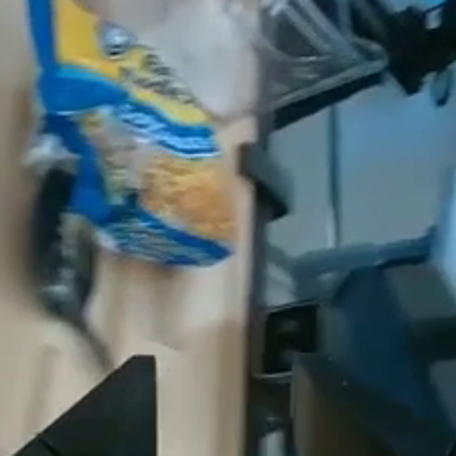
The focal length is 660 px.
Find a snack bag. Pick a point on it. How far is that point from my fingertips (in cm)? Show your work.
Where the fingertips would meet: at (235, 385), depth ≈ 11.0 cm
Snack bag: at (126, 130), depth ≈ 30.5 cm
Ahead = object depth - fingertip depth = 30.5 - 11.0 = 19.5 cm
Right of the fingertips ≈ -3.2 cm
Down from the fingertips ≈ -8.4 cm
Total distance = √(ahead² + right² + down²) = √(19.5² + (-3.2)² + (-8.4)²) = 21.5 cm
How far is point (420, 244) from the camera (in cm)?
105.5
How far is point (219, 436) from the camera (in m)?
0.362
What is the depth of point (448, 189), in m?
1.018
